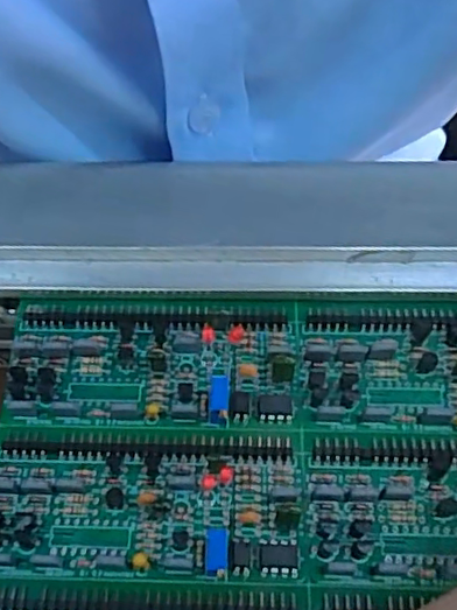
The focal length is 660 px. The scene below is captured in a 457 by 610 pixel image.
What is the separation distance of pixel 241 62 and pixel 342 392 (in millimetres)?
109

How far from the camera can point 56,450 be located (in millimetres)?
171

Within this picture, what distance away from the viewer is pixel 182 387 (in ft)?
0.60

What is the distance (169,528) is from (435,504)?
68 mm

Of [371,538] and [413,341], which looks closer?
[371,538]

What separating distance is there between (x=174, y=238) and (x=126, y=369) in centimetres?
4.2

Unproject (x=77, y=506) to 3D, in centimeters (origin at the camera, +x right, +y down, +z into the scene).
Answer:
(-3.9, 5.2, 16.3)

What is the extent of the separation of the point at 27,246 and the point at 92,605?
0.338 feet

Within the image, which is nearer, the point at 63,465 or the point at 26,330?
the point at 63,465

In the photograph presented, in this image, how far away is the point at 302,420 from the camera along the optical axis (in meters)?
0.18

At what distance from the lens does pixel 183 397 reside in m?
0.18

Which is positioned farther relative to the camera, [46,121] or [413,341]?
[46,121]

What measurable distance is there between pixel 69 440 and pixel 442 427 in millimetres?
100

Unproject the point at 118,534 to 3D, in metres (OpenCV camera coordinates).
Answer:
(-0.028, 0.058, 0.160)

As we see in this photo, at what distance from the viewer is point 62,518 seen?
0.16 meters

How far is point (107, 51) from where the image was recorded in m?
0.20

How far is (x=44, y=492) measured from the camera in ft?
0.54

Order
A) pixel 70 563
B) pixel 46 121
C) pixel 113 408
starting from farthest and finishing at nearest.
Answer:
1. pixel 46 121
2. pixel 113 408
3. pixel 70 563

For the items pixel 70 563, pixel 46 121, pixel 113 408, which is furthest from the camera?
pixel 46 121

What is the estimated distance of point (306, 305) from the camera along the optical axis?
0.645 ft

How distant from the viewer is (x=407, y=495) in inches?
6.57

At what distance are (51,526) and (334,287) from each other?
104mm

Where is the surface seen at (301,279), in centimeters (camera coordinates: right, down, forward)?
(2.1, -0.7, 19.7)
